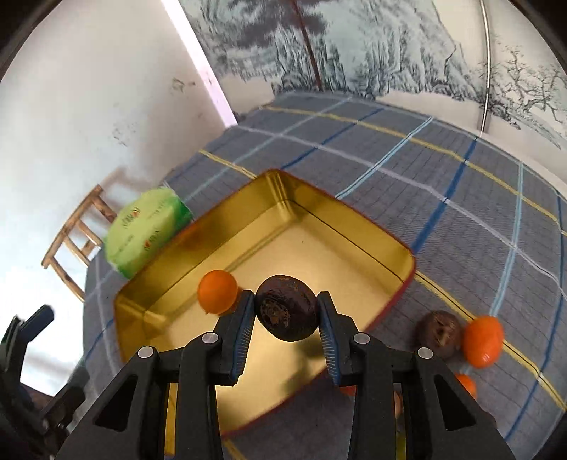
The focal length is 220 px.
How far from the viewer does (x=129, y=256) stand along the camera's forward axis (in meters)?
0.230

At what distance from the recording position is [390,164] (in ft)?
0.849

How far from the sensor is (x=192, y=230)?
21.0cm

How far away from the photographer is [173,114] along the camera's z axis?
76.4cm

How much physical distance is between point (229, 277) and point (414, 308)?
0.161 metres

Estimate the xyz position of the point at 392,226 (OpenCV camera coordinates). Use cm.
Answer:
(11.0, -1.3, 20.3)

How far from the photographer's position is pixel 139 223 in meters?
0.250

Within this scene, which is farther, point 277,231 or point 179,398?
point 277,231

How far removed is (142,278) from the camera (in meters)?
0.195

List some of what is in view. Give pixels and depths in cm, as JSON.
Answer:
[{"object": "gold tin", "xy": [358, 244], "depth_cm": 19.4}, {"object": "dark brown wrinkled fruit", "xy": [285, 307], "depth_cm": 10.3}]

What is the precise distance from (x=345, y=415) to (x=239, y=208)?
22.1 centimetres

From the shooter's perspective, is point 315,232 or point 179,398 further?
point 315,232

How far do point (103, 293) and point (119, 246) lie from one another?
0.119 meters

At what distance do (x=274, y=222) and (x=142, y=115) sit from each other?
2.872 ft

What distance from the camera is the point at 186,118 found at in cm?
82.0

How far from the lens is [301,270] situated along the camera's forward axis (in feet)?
0.665

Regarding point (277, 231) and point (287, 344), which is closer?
point (287, 344)

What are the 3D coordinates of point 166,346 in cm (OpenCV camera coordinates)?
(-12.6, 11.4, 18.7)
